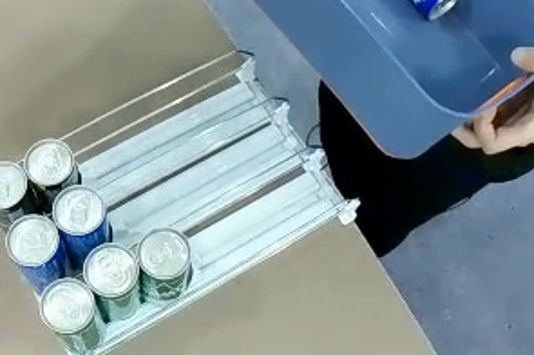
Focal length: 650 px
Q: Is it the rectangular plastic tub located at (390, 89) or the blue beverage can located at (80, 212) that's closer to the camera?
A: That would be the rectangular plastic tub.
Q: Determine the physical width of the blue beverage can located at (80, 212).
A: Around 4.5 cm across.
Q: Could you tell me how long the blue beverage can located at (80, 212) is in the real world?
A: I make the blue beverage can located at (80, 212) about 6.4 cm.
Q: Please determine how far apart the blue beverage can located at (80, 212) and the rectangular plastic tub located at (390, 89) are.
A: approx 30.8 cm
